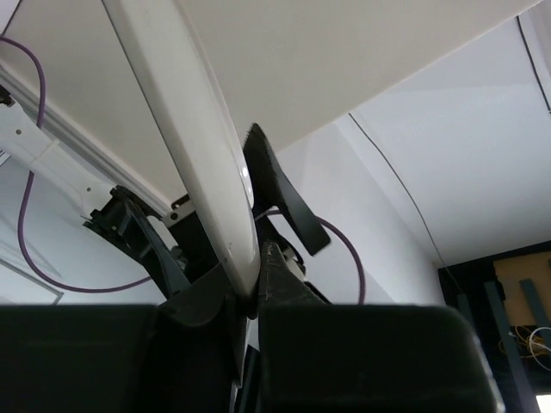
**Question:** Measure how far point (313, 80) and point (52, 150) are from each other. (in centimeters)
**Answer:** ~45.7 centimeters

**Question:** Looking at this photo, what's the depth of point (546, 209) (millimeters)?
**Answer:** ~1531 millimeters

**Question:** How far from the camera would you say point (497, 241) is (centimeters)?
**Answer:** ~168.8 centimeters

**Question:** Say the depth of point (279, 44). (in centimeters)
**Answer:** ~61.5 centimeters

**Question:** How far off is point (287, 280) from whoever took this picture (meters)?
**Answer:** ~0.097 meters

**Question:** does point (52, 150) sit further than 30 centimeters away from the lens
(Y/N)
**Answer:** Y

